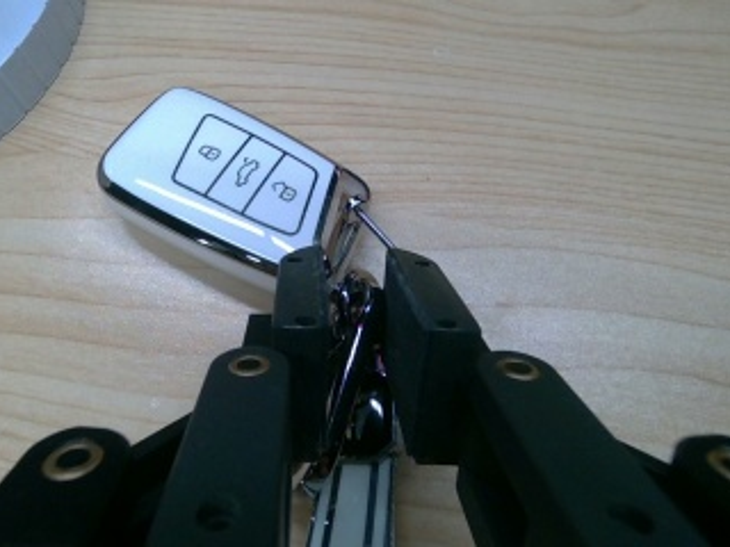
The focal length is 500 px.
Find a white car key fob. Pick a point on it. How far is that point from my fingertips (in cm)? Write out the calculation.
Where the fingertips would meet: at (353, 302), depth ≈ 11.2 cm
White car key fob: at (208, 176), depth ≈ 11.8 cm
Ahead = object depth − fingertip depth = 11.8 − 11.2 = 0.6 cm
Right of the fingertips ≈ -3.4 cm
Down from the fingertips ≈ -3.0 cm
Distance = √(ahead² + right² + down²) = √(0.6² + (-3.4)² + (-3.0)²) = 4.6 cm
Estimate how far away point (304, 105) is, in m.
0.148
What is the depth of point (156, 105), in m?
0.128
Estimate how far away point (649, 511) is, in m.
0.048
